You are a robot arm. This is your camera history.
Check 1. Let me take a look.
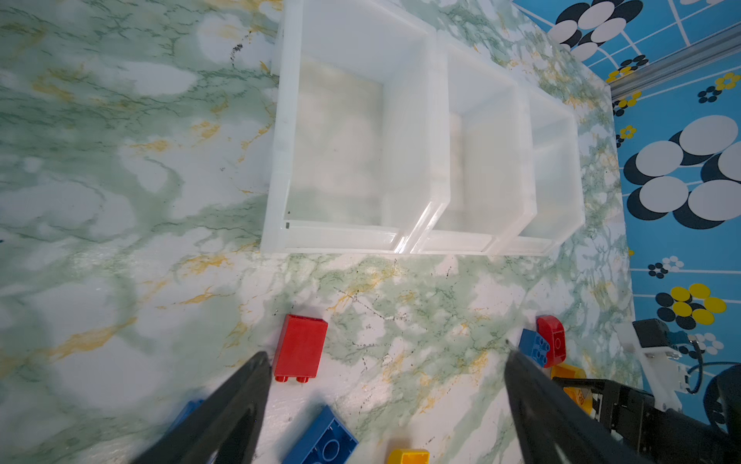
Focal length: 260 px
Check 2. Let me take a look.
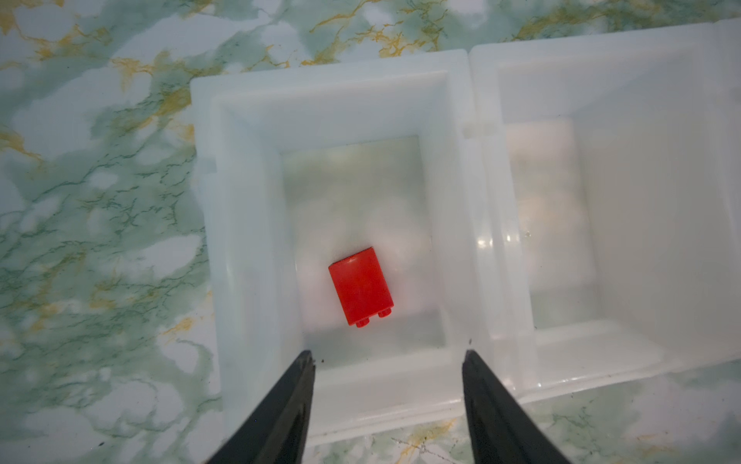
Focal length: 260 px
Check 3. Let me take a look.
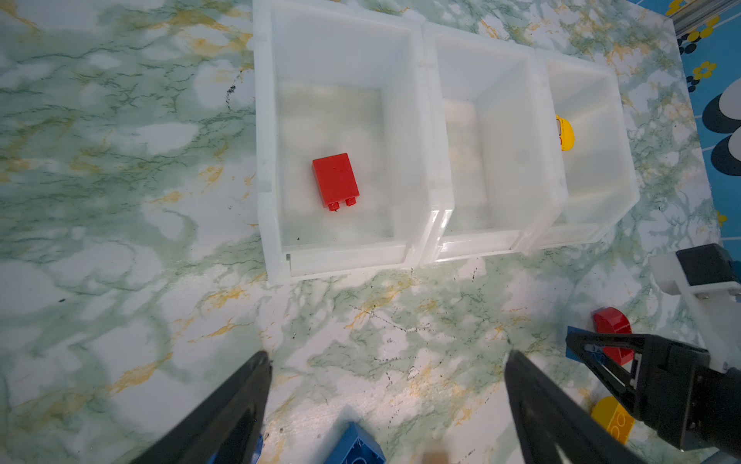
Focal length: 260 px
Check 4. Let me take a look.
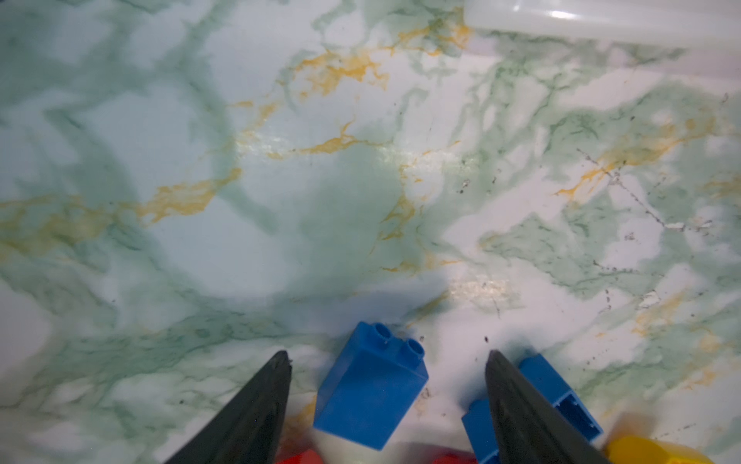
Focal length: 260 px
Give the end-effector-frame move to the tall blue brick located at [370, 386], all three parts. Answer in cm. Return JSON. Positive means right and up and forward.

{"right_cm": -0.5, "up_cm": -0.7, "forward_cm": -0.2}

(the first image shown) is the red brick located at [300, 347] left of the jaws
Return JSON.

{"result": true}

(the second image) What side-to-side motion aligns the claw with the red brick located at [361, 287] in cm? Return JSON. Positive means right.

{"right_cm": -1.4}

